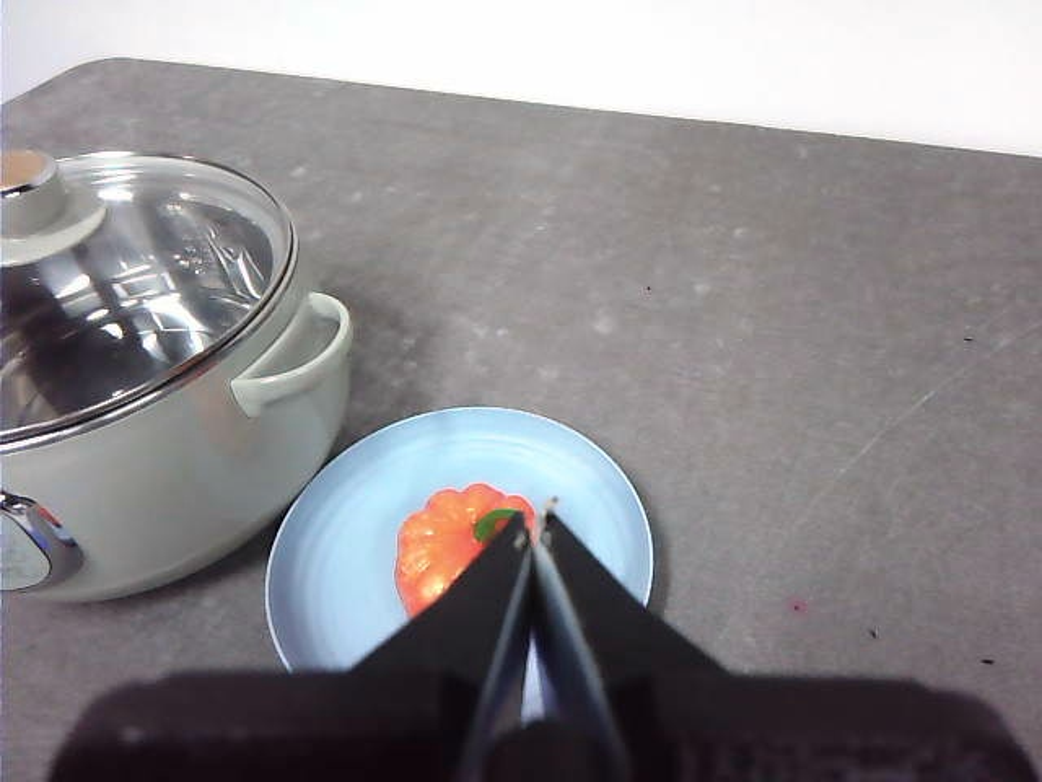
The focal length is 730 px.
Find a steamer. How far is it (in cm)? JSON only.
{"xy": [145, 474], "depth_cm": 32.7}
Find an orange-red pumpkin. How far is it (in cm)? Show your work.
Pixel: (442, 543)
Opposite edges: (396, 576), (505, 493)
Span in pixels = sqrt((505 - 396)**2 + (576 - 493)**2) = 137 px
Actual span ~ 6.6 cm
Distance = focal length * actual span / span in pixels = 730 * 6.6 / 137 = 35.2 cm
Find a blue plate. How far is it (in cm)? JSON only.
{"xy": [350, 536], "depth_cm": 41.5}
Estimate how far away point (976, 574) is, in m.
0.389
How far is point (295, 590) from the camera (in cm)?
38.3
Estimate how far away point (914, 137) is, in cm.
70.7
